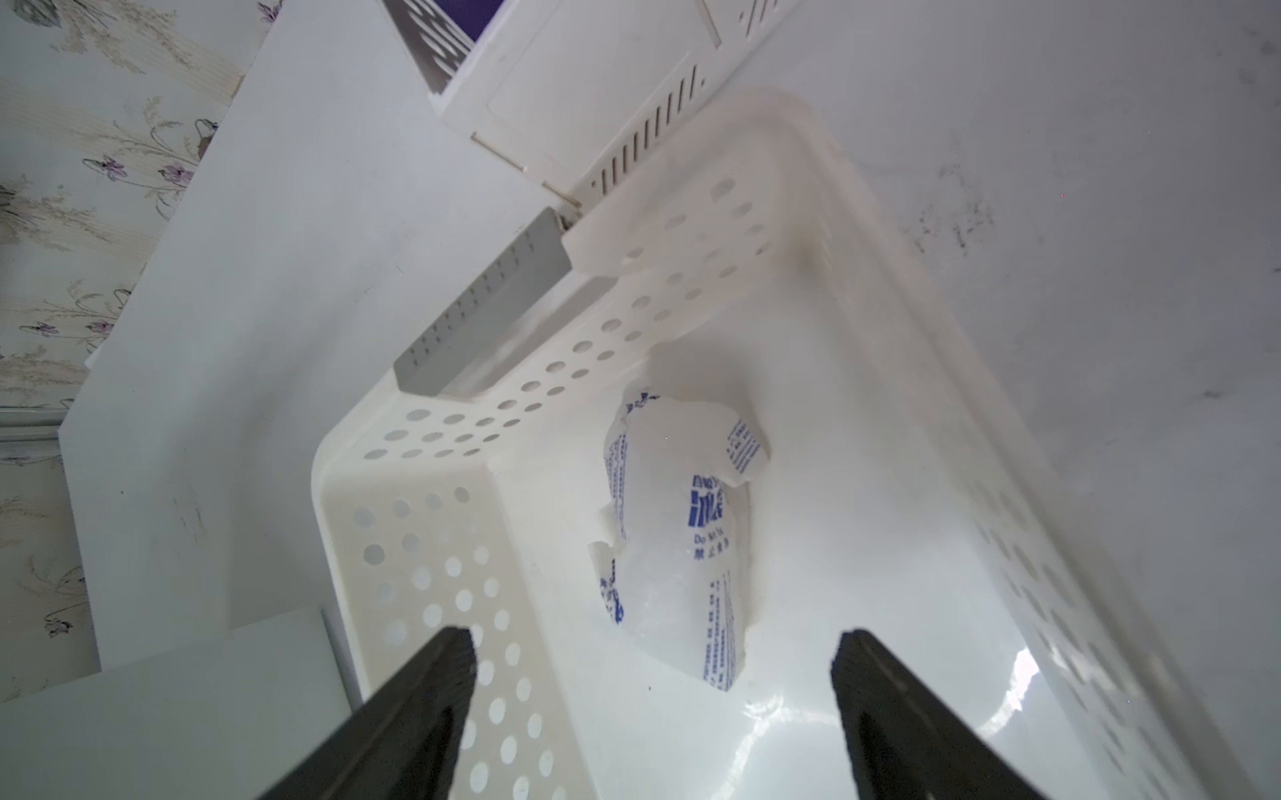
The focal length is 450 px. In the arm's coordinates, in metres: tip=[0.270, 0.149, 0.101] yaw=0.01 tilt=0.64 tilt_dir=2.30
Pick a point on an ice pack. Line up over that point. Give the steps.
Ice pack: pixel (687, 541)
Going straight down, the gripper lands at: (739, 547)
Offset right in the picture ≈ -0.013 m
Offset up in the picture ≈ 0.005 m
Picture right, in the arm's axes = (cos(yaw), sin(yaw)) = (cos(0.01), sin(0.01)) = (1.000, 0.010)
Picture up, in the arm's axes = (-sin(yaw), cos(yaw)) = (-0.010, 1.000)
Move = offset right × picture right + offset up × picture up = -0.013 × (1.000, 0.010) + 0.005 × (-0.010, 1.000) = (-0.013, 0.005) m
Target = tip + move = (0.270, 0.149) + (-0.013, 0.005) = (0.257, 0.154) m
Distance to move = √((-0.013)² + 0.005²) = 0.014 m
Lined up to begin with (within 0.02 m)? 0.014 < 0.02, so yes
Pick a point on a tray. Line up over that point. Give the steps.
Tray: pixel (431, 555)
Going straight down, the gripper lands at: (739, 547)
Offset right in the picture ≈ -0.130 m
Offset up in the picture ≈ -0.015 m
Picture right, in the arm's axes = (cos(yaw), sin(yaw)) = (cos(0.01), sin(0.01)) = (1.000, 0.010)
Picture up, in the arm's axes = (-sin(yaw), cos(yaw)) = (-0.010, 1.000)
Move = offset right × picture right + offset up × picture up = -0.130 × (1.000, 0.010) + (-0.015) × (-0.010, 1.000) = (-0.130, -0.016) m
Target = tip + move = (0.270, 0.149) + (-0.130, -0.016) = (0.140, 0.133) m
Distance to move = √((-0.130)² + (-0.016)²) = 0.131 m
Lined up to begin with (within 0.02 m)? 0.131 ≥ 0.02, so no
